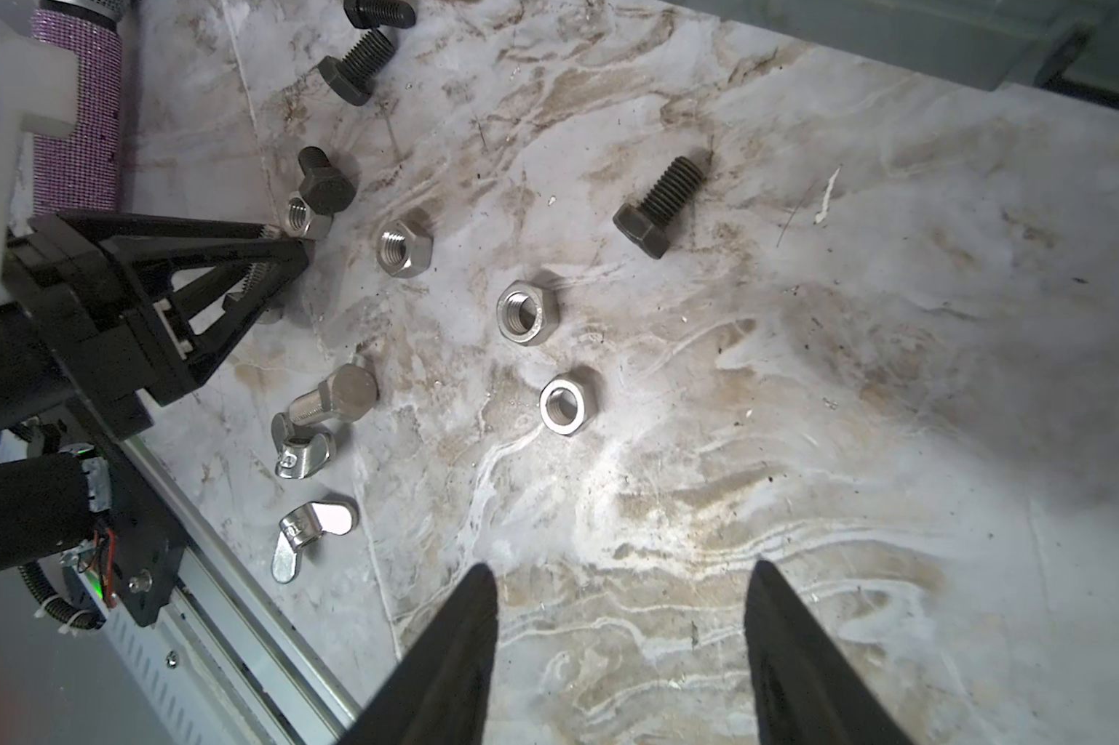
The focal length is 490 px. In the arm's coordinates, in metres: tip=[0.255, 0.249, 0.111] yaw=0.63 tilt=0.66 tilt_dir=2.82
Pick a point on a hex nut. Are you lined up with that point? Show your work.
Hex nut: pixel (567, 396)
Going straight down, the gripper lands at: (727, 472)
Offset right in the picture: about -0.067 m
Offset up in the picture: about 0.023 m
Picture right, in the arm's axes = (cos(yaw), sin(yaw)) = (cos(0.63), sin(0.63)) = (0.808, 0.589)
Picture up, in the arm's axes = (-sin(yaw), cos(yaw)) = (-0.589, 0.808)
Move = offset right * picture right + offset up * picture up = -0.067 * (0.808, 0.589) + 0.023 * (-0.589, 0.808) = (-0.068, -0.021) m
New position = tip + move = (0.255, 0.249) + (-0.068, -0.021) = (0.187, 0.228) m
Length of the move = sqrt((-0.068)^2 + (-0.021)^2) = 0.071 m
Lined up (within 0.02 m)? 0.071 >= 0.02, so no
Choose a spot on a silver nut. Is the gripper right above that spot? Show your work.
Silver nut: pixel (527, 308)
Going straight down, the gripper lands at: (727, 472)
Offset right in the picture: about -0.087 m
Offset up in the picture: about 0.059 m
Picture right, in the arm's axes = (cos(yaw), sin(yaw)) = (cos(0.63), sin(0.63)) = (0.808, 0.589)
Picture up, in the arm's axes = (-sin(yaw), cos(yaw)) = (-0.589, 0.808)
Move = offset right * picture right + offset up * picture up = -0.087 * (0.808, 0.589) + 0.059 * (-0.589, 0.808) = (-0.105, -0.004) m
New position = tip + move = (0.255, 0.249) + (-0.105, -0.004) = (0.150, 0.245) m
Length of the move = sqrt((-0.105)^2 + (-0.004)^2) = 0.105 m
Lined up (within 0.02 m)? 0.105 >= 0.02, so no
